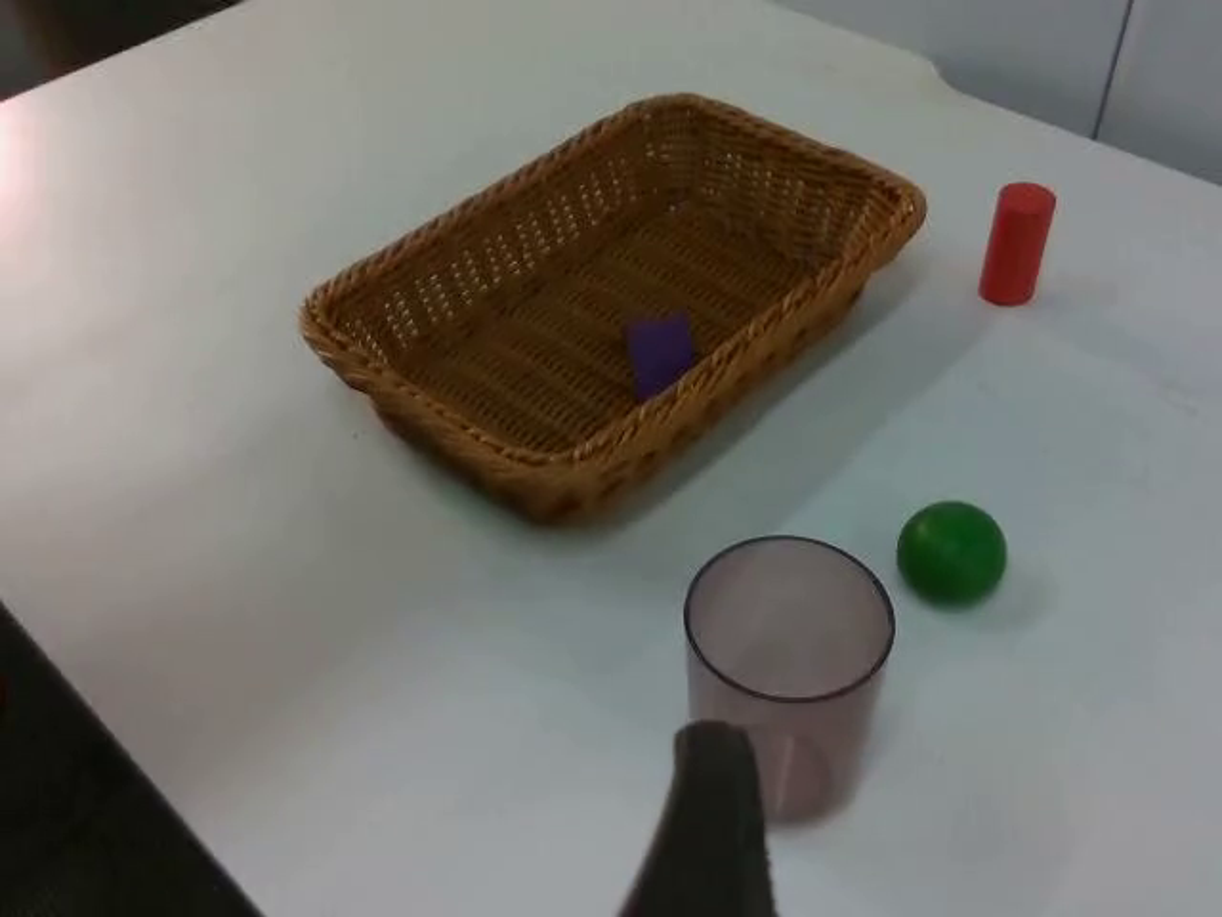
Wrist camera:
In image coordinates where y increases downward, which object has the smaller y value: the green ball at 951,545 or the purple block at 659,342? The purple block
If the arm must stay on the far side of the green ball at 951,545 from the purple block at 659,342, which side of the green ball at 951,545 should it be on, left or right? Right
